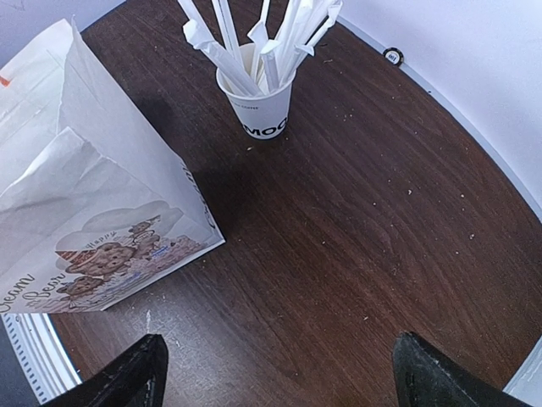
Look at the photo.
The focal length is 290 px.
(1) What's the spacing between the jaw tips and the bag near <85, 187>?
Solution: 12.1 cm
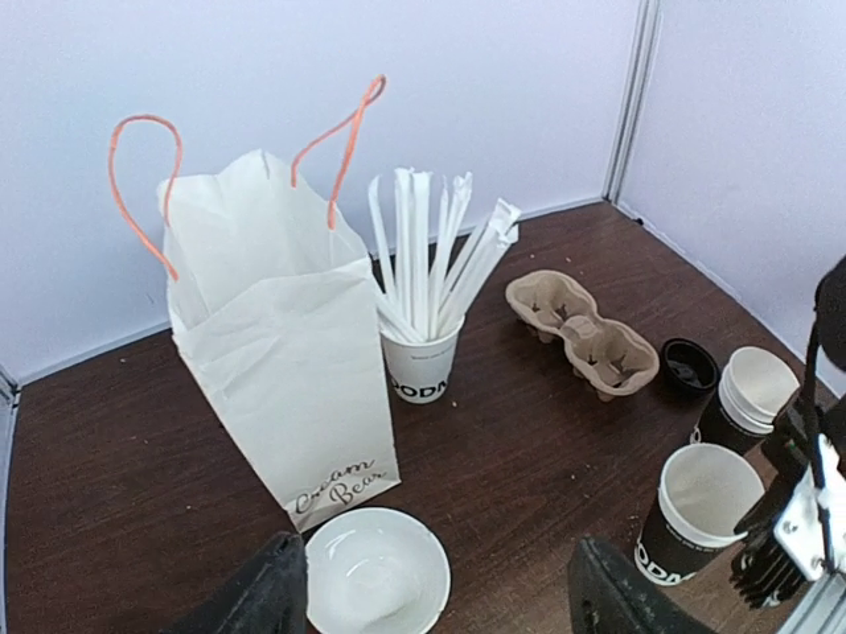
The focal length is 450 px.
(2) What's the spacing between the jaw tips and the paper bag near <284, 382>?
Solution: 18.9 cm
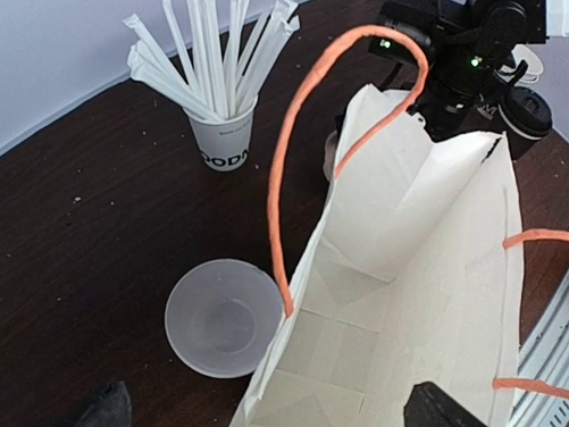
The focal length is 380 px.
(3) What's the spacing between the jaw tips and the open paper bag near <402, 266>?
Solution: 31.9 cm
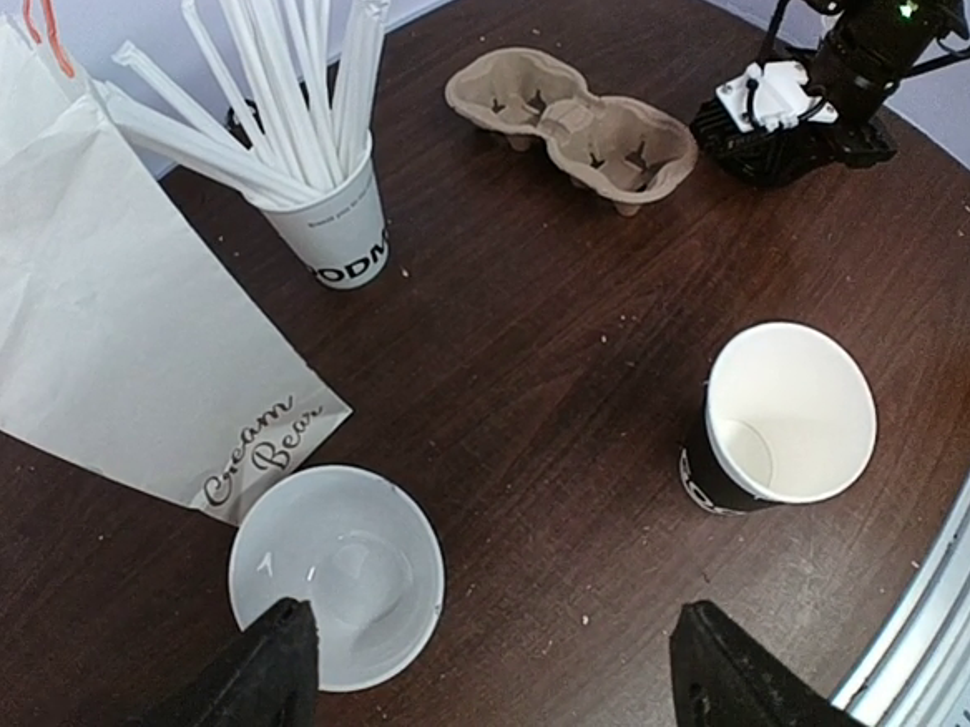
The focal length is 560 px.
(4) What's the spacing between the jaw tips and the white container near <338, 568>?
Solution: 23.9 cm
